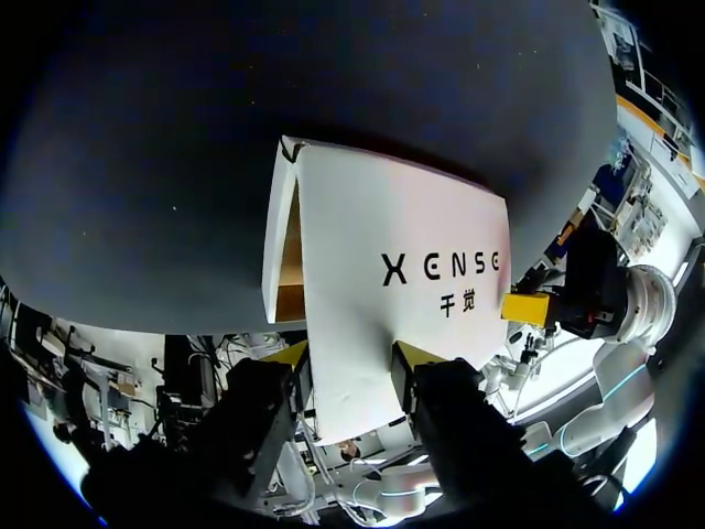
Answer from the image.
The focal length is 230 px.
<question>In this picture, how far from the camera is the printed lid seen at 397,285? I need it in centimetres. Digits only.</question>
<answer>12.6</answer>
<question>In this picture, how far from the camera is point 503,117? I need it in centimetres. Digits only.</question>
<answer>15.5</answer>
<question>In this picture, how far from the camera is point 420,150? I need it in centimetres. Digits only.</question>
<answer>16.1</answer>
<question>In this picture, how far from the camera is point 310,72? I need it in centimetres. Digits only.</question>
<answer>9.8</answer>
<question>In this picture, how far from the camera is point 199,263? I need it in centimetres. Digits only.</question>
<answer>16.3</answer>
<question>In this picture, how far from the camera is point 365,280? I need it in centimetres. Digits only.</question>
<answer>11.6</answer>
